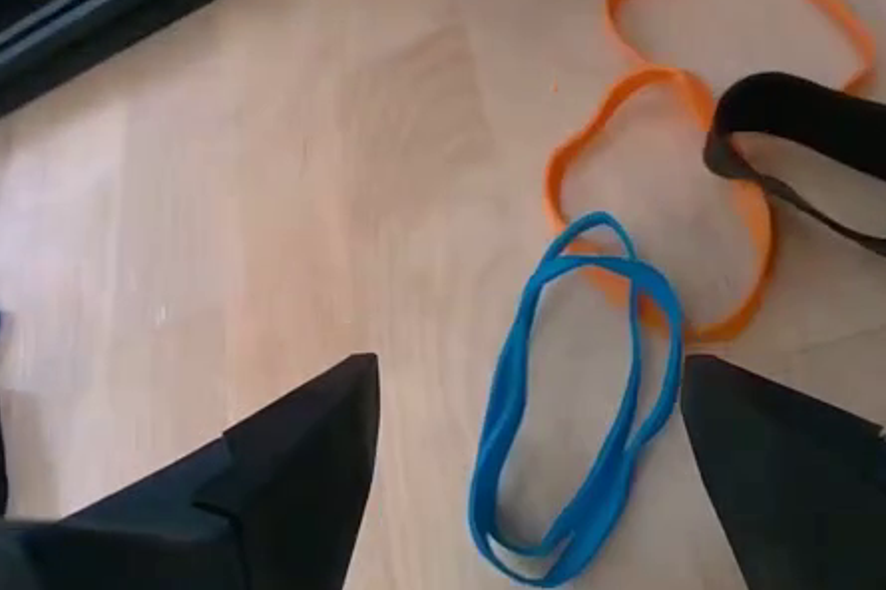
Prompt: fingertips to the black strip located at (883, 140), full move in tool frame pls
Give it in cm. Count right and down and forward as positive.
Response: (6.9, -3.7, 3.2)

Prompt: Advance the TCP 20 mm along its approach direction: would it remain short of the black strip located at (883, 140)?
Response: yep

